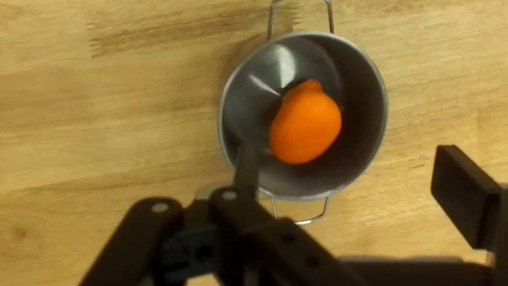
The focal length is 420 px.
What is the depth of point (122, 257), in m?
0.09
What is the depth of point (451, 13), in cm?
29.4
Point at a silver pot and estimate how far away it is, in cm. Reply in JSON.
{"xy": [367, 102], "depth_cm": 25.7}
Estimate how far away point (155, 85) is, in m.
0.28
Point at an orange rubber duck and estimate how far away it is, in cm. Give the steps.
Position in the image: (306, 127)
Edges: (273, 154), (330, 97)
Span in pixels = √((330 − 273)² + (154 − 97)²) = 81 px
Physical span ≈ 5.1 cm
Depth = focal length × physical span ÷ span in pixels = 420 × 5.1 ÷ 81 = 26.4 cm
